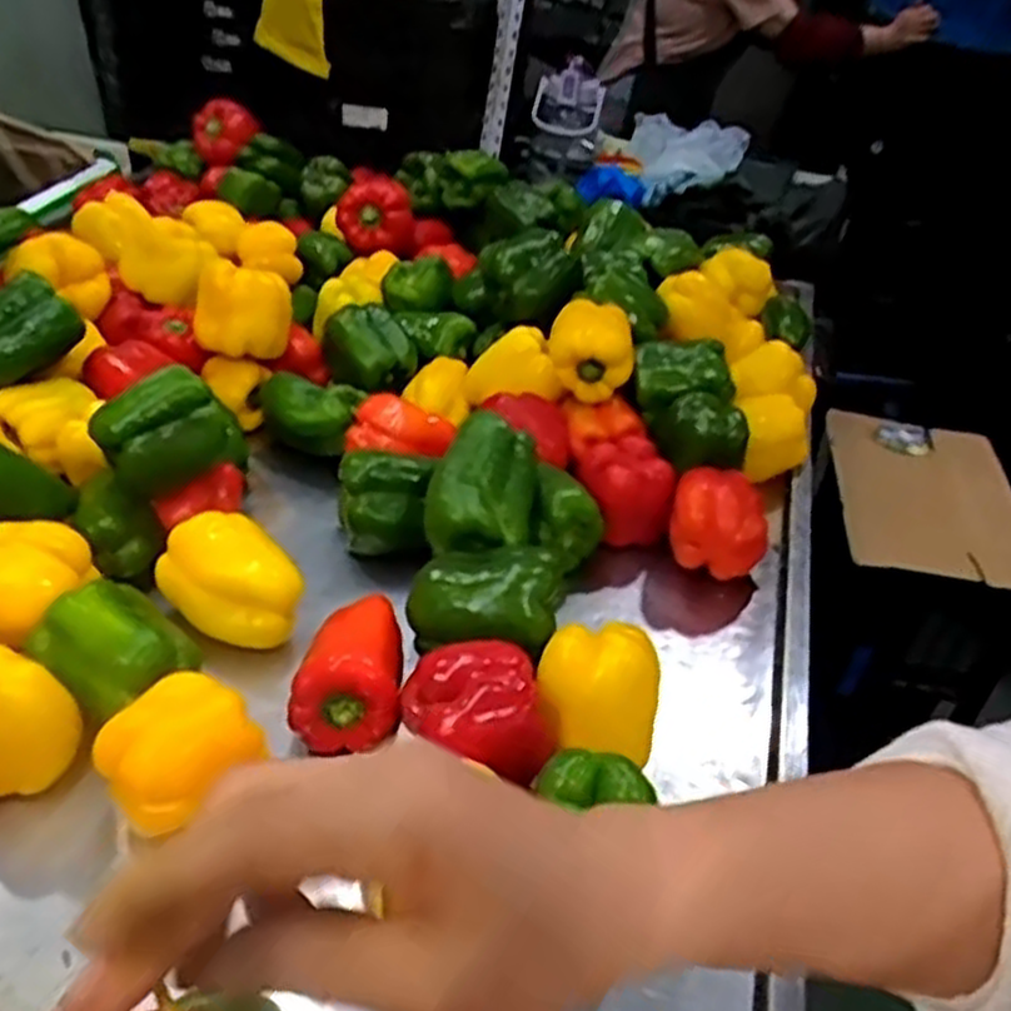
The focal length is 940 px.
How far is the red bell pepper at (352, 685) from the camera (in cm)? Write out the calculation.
Edges: (346, 605), (346, 754)
Real span ≈ 11.0 cm
Span in pixels = 754 - 605 = 149 px
Depth = focal length * real span / span in pixels = 940 * 11.0 / 149 = 69.4 cm
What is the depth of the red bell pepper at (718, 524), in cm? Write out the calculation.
Edges: (718, 469), (718, 580)
Real span ≈ 10.1 cm
Span in pixels = 580 - 469 = 111 px
Depth = focal length * real span / span in pixels = 940 * 10.1 / 111 = 85.5 cm
